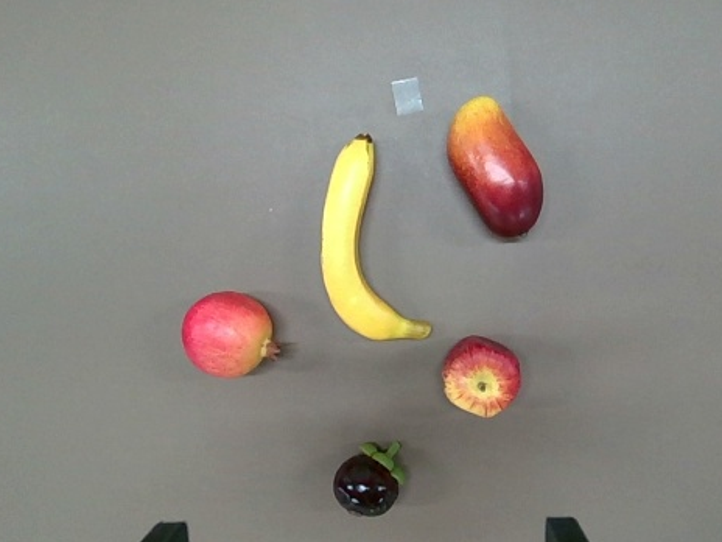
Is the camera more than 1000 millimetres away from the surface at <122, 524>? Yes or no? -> No.
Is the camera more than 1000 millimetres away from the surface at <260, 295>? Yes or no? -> No.
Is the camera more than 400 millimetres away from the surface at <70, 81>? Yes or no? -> Yes.
